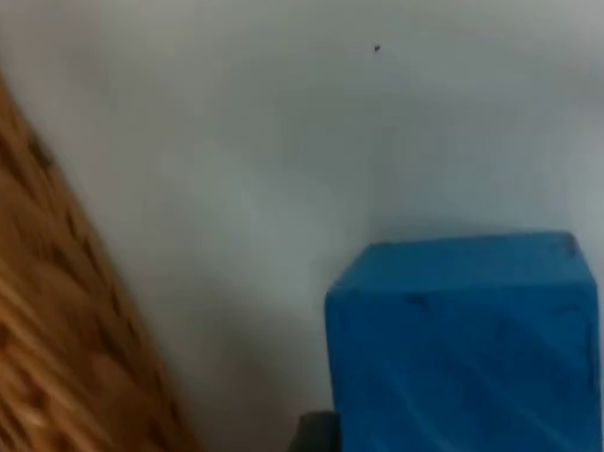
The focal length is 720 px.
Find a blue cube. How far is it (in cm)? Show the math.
Location: (465, 377)
Opposite edges: (333, 387), (600, 380)
Size in the image = sqrt((600 - 333)^2 + (387 - 380)^2) = 267 px
Actual size ≈ 4.6 cm
Distance = focal length * actual size / size in the image = 720 * 4.6 / 267 = 12.4 cm
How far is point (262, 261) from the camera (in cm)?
18.3
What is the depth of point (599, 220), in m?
0.16
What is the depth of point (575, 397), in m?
0.12
